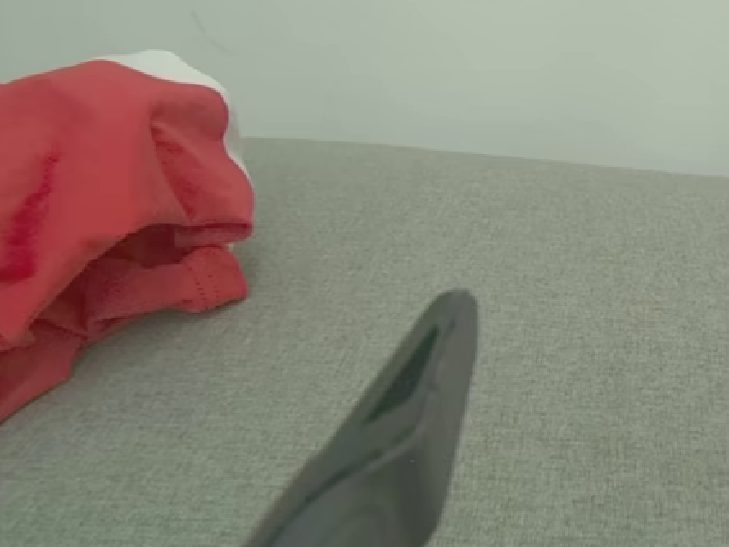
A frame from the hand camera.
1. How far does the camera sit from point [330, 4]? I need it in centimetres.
The depth is 61.1 centimetres.
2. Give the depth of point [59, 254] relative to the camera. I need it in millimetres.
Its depth is about 284 millimetres.
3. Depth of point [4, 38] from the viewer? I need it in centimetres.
Point [4, 38] sits about 69.4 centimetres away.
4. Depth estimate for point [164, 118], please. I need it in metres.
Looks like 0.304 metres.
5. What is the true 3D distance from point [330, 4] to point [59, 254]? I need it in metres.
About 0.383 metres apart.
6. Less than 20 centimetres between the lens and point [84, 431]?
no
